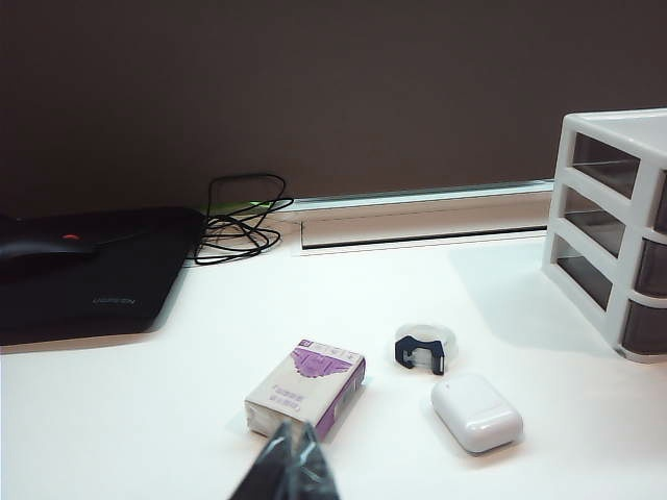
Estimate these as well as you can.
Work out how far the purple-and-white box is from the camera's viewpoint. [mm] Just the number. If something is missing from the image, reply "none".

313

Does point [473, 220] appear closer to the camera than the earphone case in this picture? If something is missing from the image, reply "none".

no

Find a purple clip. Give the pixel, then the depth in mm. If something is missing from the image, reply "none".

none

